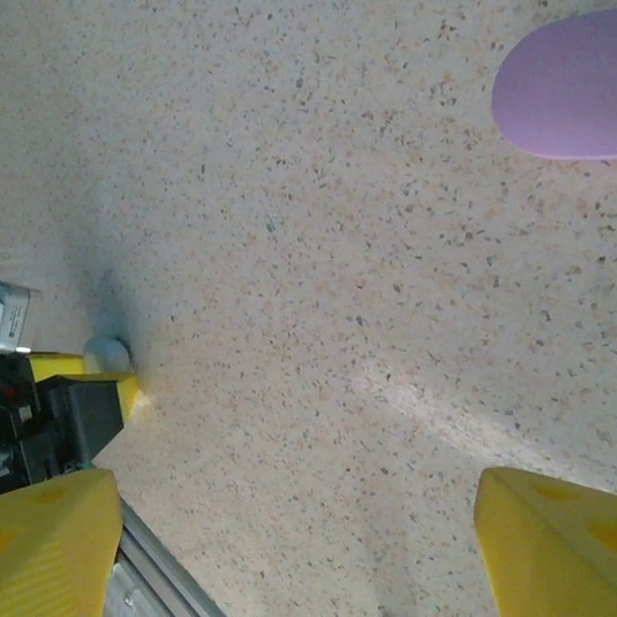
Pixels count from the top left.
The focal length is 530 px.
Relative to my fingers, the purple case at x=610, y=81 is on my right.
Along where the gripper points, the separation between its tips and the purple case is 3.6 in.
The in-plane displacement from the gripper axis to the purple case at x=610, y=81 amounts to 3.5 in to the right and 2.4 in up.
